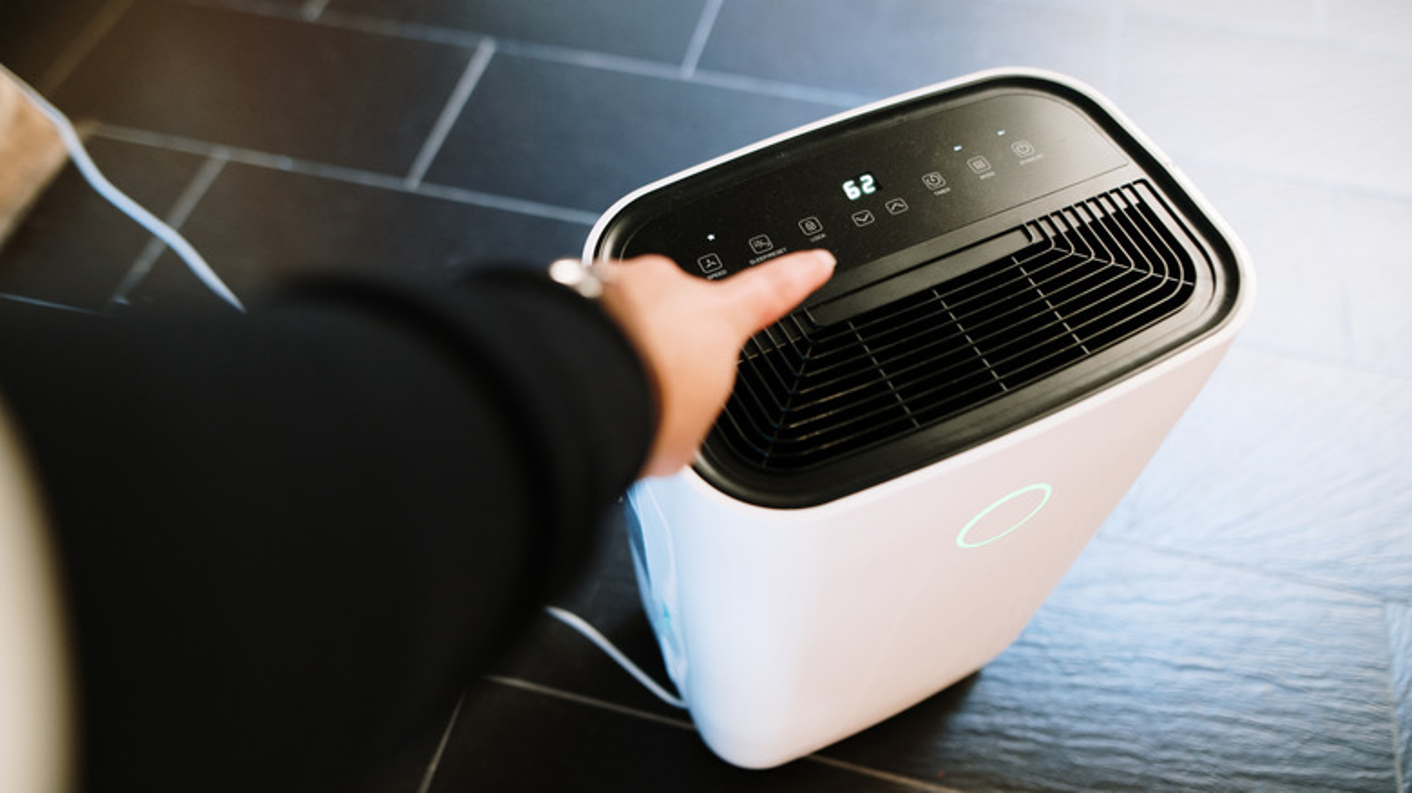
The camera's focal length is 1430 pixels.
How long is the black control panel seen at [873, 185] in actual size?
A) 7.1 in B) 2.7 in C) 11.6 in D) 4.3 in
C
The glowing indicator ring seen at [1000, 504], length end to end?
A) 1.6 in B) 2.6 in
B
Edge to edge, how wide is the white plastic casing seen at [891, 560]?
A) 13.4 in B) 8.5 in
A
